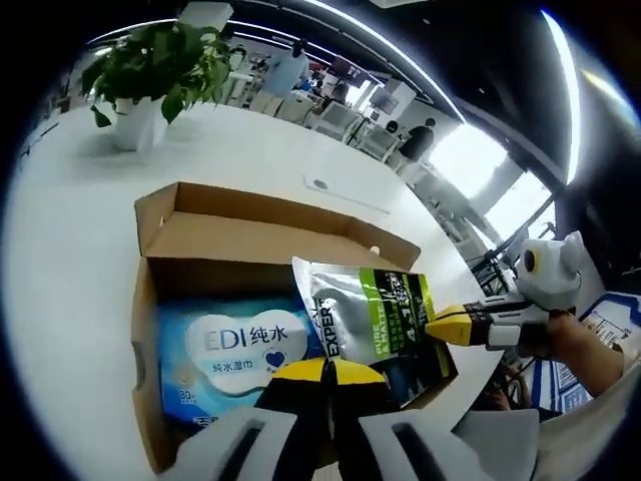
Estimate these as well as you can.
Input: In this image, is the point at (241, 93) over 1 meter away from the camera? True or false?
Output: True
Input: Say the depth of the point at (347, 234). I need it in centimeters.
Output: About 38.1 centimeters.
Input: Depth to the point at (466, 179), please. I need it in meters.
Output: Roughly 3.668 meters from the viewpoint.
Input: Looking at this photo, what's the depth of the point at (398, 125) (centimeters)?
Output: 254.9 centimeters.
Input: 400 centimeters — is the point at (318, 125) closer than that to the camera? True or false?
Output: True
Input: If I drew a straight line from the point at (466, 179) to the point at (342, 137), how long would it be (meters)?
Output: I'd say 3.102 meters.
